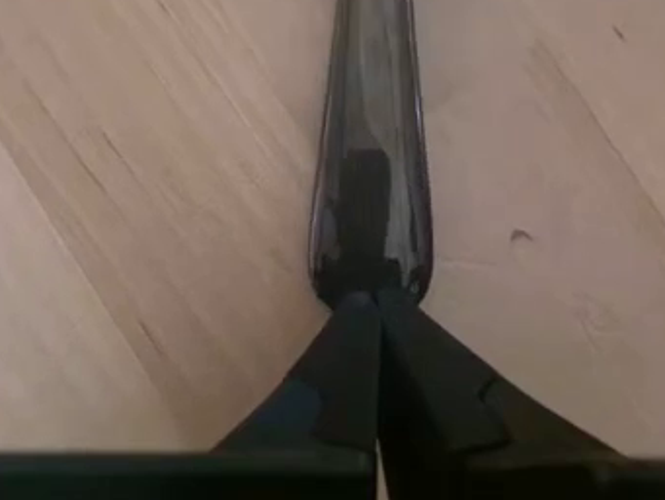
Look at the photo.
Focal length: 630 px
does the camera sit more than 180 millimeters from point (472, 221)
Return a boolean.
false
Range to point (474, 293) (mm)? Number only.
112
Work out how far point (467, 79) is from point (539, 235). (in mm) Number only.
31
